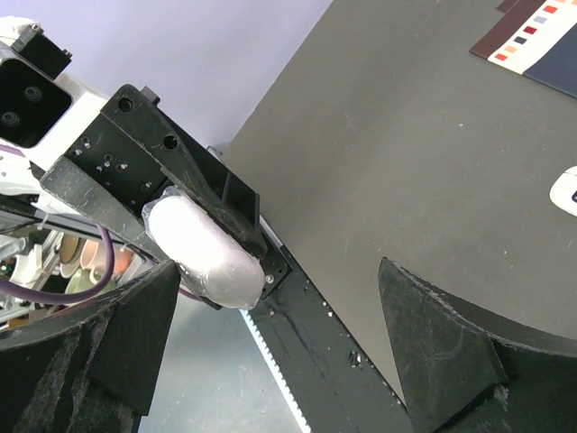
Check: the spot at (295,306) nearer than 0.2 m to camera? no
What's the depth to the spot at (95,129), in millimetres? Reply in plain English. The spot at (95,129) has a depth from the camera of 196 mm.
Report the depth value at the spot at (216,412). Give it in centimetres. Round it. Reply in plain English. Measured from the camera, the spot at (216,412) is 54 cm away.
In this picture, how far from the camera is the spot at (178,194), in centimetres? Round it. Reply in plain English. The depth of the spot at (178,194) is 17 cm.
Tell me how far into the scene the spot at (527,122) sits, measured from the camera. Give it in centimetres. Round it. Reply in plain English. In camera coordinates, the spot at (527,122) has a depth of 39 cm.
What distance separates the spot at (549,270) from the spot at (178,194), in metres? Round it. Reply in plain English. Between the spot at (549,270) and the spot at (178,194), the distance is 0.35 m.
